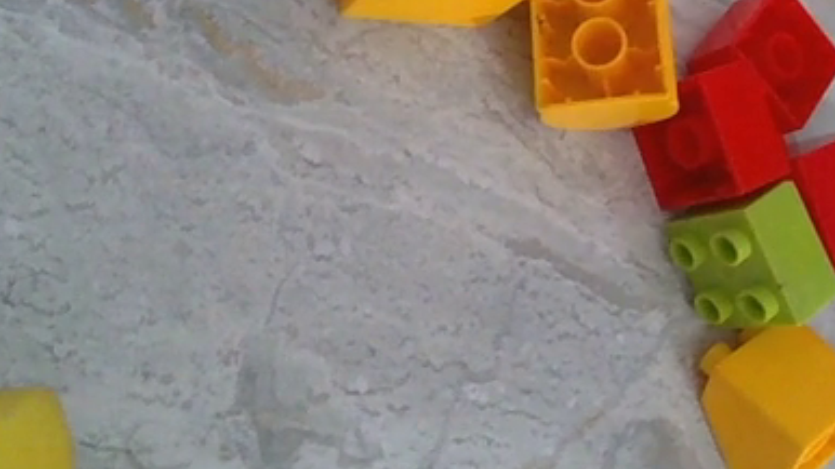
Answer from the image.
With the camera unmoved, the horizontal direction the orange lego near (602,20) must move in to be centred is left.
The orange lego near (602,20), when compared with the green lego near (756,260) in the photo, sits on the left.
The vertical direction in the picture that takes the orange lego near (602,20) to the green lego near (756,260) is down.
